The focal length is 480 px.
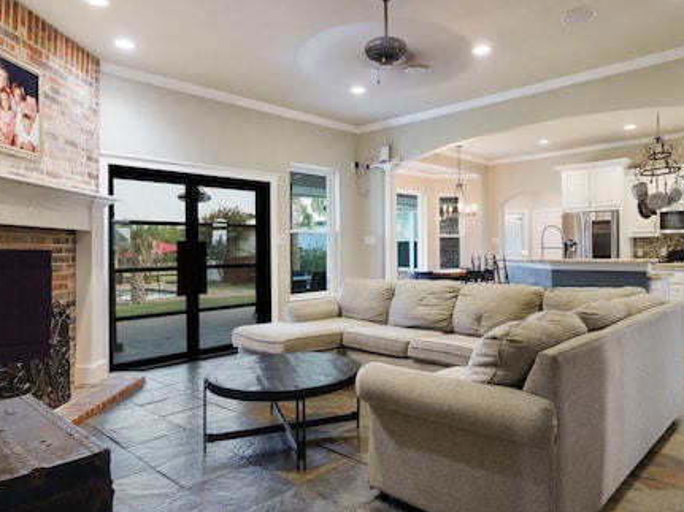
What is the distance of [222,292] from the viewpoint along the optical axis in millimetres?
5734

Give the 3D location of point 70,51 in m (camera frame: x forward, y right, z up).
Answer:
(4.30, -2.23, 1.70)

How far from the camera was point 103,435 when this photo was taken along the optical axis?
10.8 feet

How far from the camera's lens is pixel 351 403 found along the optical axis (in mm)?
3658

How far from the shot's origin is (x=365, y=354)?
13.1 feet

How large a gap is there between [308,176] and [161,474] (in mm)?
4651

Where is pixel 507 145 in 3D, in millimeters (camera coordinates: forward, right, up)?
(8038, 2847, 1909)

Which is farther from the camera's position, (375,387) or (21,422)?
(375,387)

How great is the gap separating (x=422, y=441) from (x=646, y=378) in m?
1.30

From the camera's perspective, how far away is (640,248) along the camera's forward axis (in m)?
7.49

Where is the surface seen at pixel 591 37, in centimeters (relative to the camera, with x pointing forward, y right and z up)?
(380, 207, 181)

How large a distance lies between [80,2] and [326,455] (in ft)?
11.5

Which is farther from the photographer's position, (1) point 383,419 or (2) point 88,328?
(2) point 88,328

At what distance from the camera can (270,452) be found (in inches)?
113

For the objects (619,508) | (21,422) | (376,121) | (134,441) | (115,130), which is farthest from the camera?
(376,121)

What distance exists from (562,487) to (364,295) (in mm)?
3078

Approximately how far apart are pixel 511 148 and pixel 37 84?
271 inches

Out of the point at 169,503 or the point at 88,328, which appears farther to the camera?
the point at 88,328

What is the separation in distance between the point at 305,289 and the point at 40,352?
575 centimetres

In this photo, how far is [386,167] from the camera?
6.61 meters

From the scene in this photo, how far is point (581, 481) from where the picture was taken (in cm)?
177

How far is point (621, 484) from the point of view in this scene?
2.20 meters

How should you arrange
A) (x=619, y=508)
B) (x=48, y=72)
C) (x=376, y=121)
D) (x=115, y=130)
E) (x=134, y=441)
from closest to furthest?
1. (x=619, y=508)
2. (x=134, y=441)
3. (x=48, y=72)
4. (x=115, y=130)
5. (x=376, y=121)
